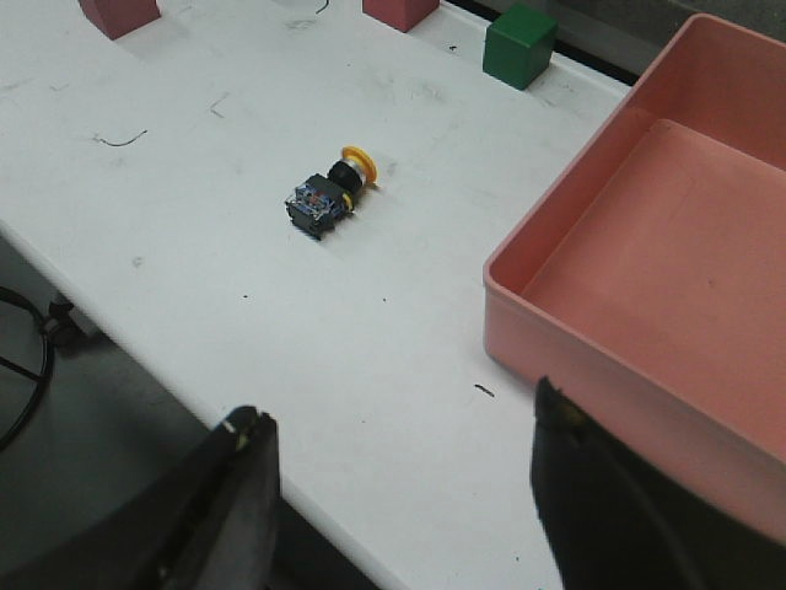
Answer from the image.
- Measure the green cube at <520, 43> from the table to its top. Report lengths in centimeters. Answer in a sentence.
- It's 5.2 cm tall.
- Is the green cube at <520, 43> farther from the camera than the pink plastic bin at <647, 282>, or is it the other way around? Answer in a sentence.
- I think the green cube.
